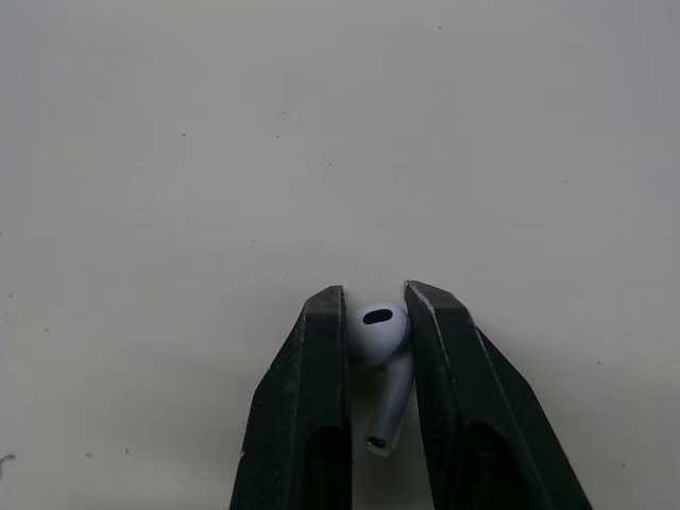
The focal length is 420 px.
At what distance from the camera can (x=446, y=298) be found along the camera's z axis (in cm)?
8.5

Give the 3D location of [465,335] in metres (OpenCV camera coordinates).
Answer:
(0.021, 0.014, 0.072)

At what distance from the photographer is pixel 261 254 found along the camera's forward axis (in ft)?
0.365

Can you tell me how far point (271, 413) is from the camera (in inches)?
2.50

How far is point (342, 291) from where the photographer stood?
0.099 m

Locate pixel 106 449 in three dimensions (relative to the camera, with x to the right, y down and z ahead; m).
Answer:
(-0.052, 0.043, 0.090)

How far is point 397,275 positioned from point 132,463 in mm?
75

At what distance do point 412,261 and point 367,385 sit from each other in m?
0.037

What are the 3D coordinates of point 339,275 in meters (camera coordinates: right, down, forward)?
(-0.001, 0.005, 0.109)

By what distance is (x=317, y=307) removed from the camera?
8.1 cm

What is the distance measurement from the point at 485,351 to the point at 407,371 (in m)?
0.023

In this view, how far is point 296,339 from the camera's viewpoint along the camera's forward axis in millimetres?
75

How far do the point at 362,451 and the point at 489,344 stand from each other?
3.5cm

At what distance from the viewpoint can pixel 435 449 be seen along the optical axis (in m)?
0.071

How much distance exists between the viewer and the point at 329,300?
0.277 feet

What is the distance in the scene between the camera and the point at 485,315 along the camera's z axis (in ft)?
0.347

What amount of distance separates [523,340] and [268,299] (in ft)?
0.213

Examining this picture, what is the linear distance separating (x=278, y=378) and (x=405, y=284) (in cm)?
4.8
